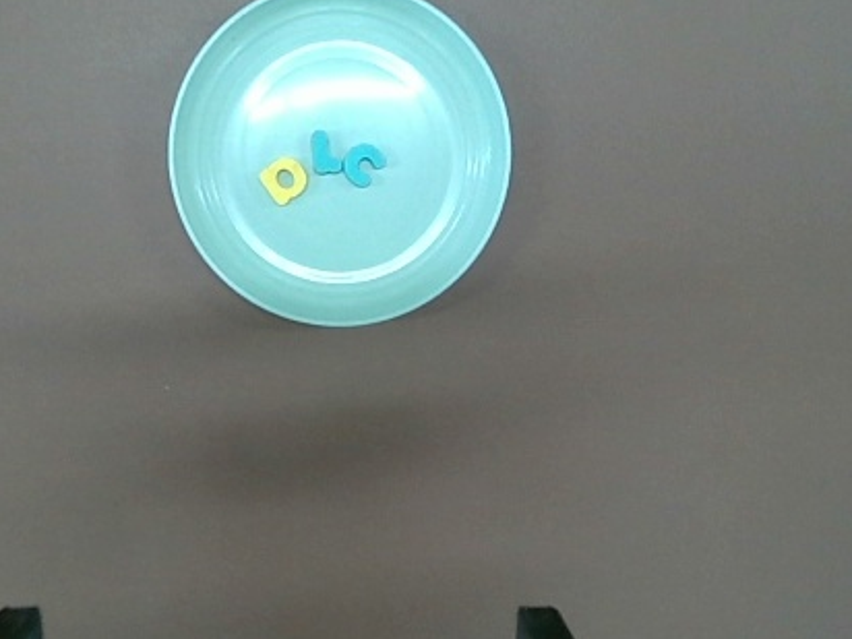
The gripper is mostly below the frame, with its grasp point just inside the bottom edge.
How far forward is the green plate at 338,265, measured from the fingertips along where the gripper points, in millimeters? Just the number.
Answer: 337
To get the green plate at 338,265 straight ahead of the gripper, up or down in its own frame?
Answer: up
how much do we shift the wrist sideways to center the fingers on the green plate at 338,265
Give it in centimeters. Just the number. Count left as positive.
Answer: -1.3
